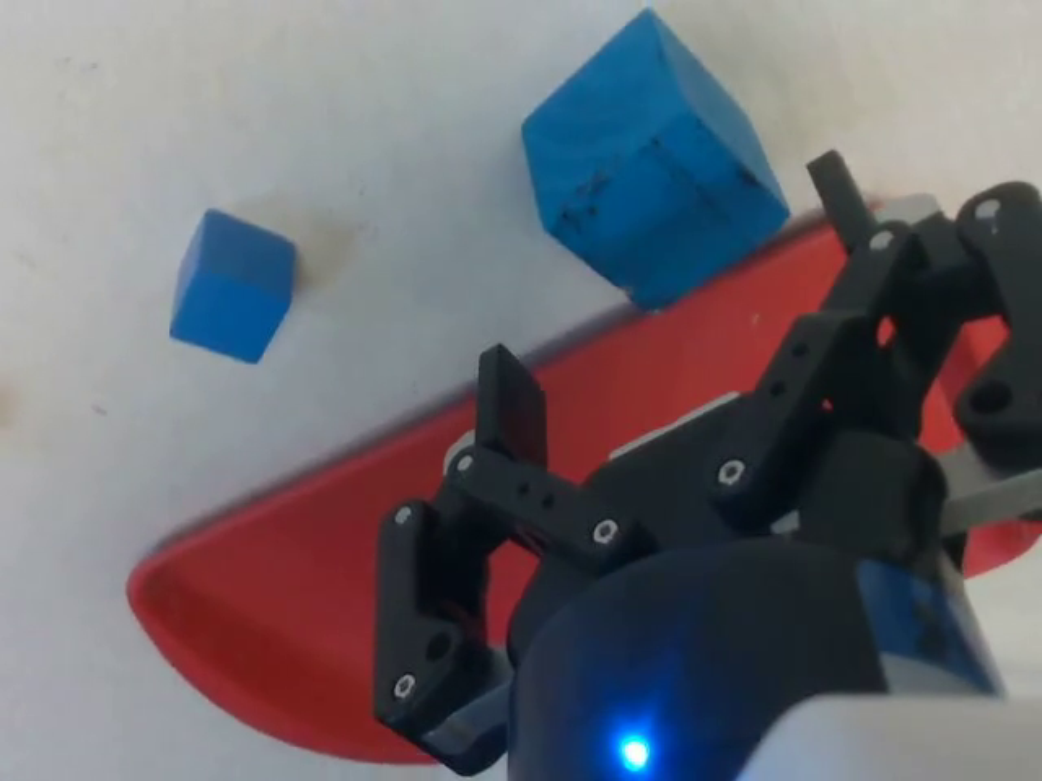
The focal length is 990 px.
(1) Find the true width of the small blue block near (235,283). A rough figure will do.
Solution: ~4 cm
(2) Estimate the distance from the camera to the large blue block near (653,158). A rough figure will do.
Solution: ~24 cm
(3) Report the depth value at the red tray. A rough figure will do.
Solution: ~44 cm
